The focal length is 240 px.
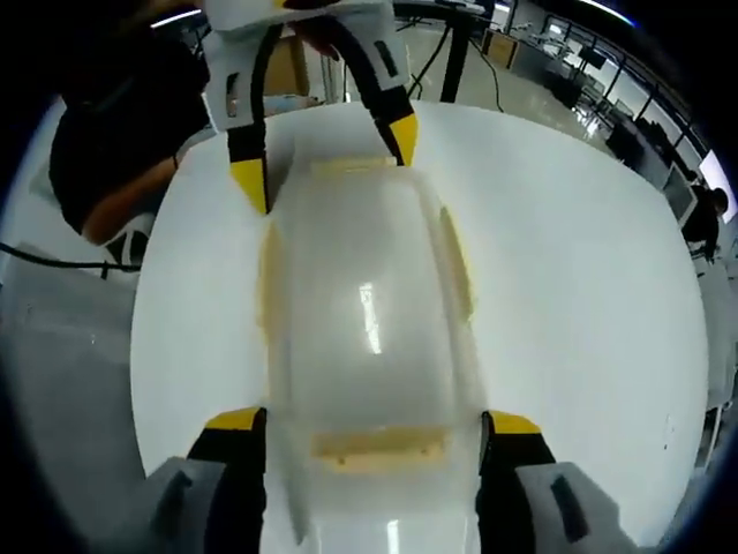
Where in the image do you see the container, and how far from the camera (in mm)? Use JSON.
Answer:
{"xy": [369, 312], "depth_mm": 134}

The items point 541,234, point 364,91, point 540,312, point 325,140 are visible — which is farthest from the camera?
point 325,140

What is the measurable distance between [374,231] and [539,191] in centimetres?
16.8

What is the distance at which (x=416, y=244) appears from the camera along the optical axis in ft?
0.487

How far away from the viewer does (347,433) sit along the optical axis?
0.113 meters

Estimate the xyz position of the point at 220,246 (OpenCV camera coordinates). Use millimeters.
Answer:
(-109, -35, 149)

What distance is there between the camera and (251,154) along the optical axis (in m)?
0.113

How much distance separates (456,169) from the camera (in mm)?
174

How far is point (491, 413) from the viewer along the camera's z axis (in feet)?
0.299

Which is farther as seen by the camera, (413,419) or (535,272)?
(535,272)

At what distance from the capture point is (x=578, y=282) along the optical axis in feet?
0.469

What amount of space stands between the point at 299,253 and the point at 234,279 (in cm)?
4.7

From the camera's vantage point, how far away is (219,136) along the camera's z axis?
0.202 meters

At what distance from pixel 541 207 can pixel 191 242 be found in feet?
0.972

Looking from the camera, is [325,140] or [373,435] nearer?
[373,435]

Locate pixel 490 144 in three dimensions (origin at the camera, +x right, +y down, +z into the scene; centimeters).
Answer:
(12.2, -15.3, 19.1)

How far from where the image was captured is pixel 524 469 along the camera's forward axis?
4.9 cm

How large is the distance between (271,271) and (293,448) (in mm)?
106
